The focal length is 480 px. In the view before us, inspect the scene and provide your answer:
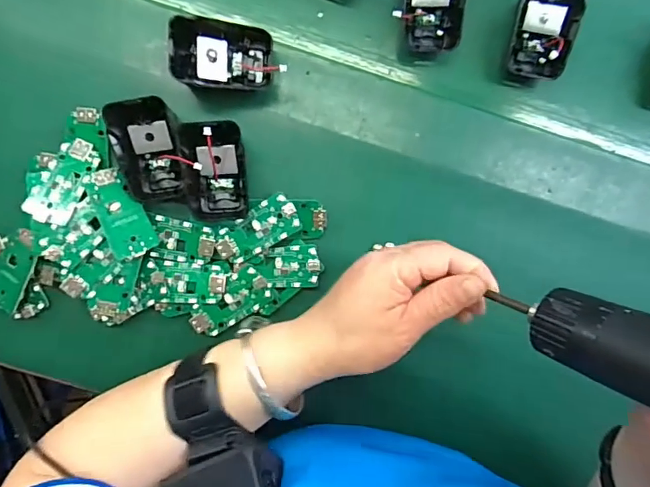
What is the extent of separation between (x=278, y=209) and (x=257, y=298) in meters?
0.069

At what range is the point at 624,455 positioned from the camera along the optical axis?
23.4cm

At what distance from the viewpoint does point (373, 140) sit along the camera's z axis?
1.193 feet

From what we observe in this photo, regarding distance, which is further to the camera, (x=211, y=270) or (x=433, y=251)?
(x=211, y=270)

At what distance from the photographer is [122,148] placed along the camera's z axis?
0.346 meters

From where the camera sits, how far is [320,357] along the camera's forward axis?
260 millimetres

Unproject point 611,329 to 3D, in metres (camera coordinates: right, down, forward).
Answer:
(0.118, 0.036, 0.192)

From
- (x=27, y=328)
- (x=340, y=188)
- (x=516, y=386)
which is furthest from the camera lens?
(x=340, y=188)

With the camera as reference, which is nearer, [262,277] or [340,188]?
[262,277]

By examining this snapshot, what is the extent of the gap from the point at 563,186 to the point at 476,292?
0.168 m

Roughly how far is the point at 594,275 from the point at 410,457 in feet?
0.852

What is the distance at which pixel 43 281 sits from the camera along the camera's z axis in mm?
368

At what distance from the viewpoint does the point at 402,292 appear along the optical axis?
258 millimetres

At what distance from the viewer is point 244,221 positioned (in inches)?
14.11

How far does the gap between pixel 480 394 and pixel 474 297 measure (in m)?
0.150

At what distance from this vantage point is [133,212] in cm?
35.2

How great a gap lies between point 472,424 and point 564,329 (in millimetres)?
195

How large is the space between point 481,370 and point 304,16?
12.00 inches

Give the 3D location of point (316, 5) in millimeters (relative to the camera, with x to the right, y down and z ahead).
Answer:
(-7, -182, 371)

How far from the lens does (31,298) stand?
14.51 inches

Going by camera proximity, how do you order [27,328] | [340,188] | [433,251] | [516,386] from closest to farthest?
[433,251], [516,386], [27,328], [340,188]

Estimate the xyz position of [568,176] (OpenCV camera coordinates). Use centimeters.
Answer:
(18.8, -5.2, 36.2)

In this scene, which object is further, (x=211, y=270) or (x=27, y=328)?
(x=27, y=328)
